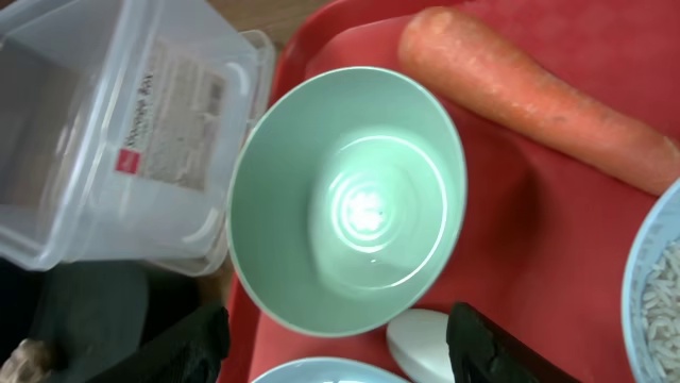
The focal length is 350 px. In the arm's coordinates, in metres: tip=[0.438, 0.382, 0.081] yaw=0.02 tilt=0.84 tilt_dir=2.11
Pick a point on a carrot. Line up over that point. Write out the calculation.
Carrot: at (531, 97)
Going straight down, the gripper lands at: (393, 309)
Error right in the picture ≈ 0.058 m
Error up in the picture ≈ 0.082 m
Picture right, in the arm's axes = (cos(yaw), sin(yaw)) = (cos(0.02), sin(0.02)) = (1.000, 0.020)
Picture up, in the arm's axes = (-sin(yaw), cos(yaw)) = (-0.020, 1.000)
Move = error right × picture right + error up × picture up = 0.058 × (1.000, 0.020) + 0.082 × (-0.020, 1.000) = (0.056, 0.083) m
Goal = tip + move = (0.438, 0.382) + (0.056, 0.083) = (0.494, 0.465) m
Length of the move = √(0.056² + 0.083²) = 0.100 m
Lined up before the move (within 0.02 m)? 0.100 ≥ 0.02, so no
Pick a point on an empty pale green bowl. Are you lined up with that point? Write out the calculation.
Empty pale green bowl: at (351, 202)
Going straight down, the gripper lands at: (393, 309)
Error right in the picture ≈ -0.037 m
Error up in the picture ≈ 0.054 m
Picture right, in the arm's axes = (cos(yaw), sin(yaw)) = (cos(0.02), sin(0.02)) = (1.000, 0.020)
Picture up, in the arm's axes = (-sin(yaw), cos(yaw)) = (-0.020, 1.000)
Move = error right × picture right + error up × picture up = -0.037 × (1.000, 0.020) + 0.054 × (-0.020, 1.000) = (-0.038, 0.053) m
Goal = tip + move = (0.438, 0.382) + (-0.038, 0.053) = (0.400, 0.435) m
Length of the move = √((-0.038)² + 0.053²) = 0.065 m
Lined up (within 0.02 m)? 0.065 ≥ 0.02, so no
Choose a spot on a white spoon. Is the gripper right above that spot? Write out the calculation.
White spoon: at (425, 339)
Going straight down, the gripper lands at: (393, 309)
Error right in the picture ≈ 0.004 m
Error up in the picture ≈ -0.014 m
Picture right, in the arm's axes = (cos(yaw), sin(yaw)) = (cos(0.02), sin(0.02)) = (1.000, 0.020)
Picture up, in the arm's axes = (-sin(yaw), cos(yaw)) = (-0.020, 1.000)
Move = error right × picture right + error up × picture up = 0.004 × (1.000, 0.020) + (-0.014) × (-0.020, 1.000) = (0.004, -0.014) m
Goal = tip + move = (0.438, 0.382) + (0.004, -0.014) = (0.442, 0.368) m
Length of the move = √(0.004² + (-0.014)²) = 0.015 m
Lined up (within 0.02 m)? 0.015 < 0.02, so yes
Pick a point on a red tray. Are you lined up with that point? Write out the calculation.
Red tray: at (510, 245)
Going straight down, the gripper lands at: (393, 309)
Error right in the picture ≈ 0.042 m
Error up in the picture ≈ 0.026 m
Picture right, in the arm's axes = (cos(yaw), sin(yaw)) = (cos(0.02), sin(0.02)) = (1.000, 0.020)
Picture up, in the arm's axes = (-sin(yaw), cos(yaw)) = (-0.020, 1.000)
Move = error right × picture right + error up × picture up = 0.042 × (1.000, 0.020) + 0.026 × (-0.020, 1.000) = (0.041, 0.027) m
Goal = tip + move = (0.438, 0.382) + (0.041, 0.027) = (0.479, 0.409) m
Length of the move = √(0.041² + 0.027²) = 0.049 m
Lined up (within 0.02 m)? 0.049 ≥ 0.02, so no
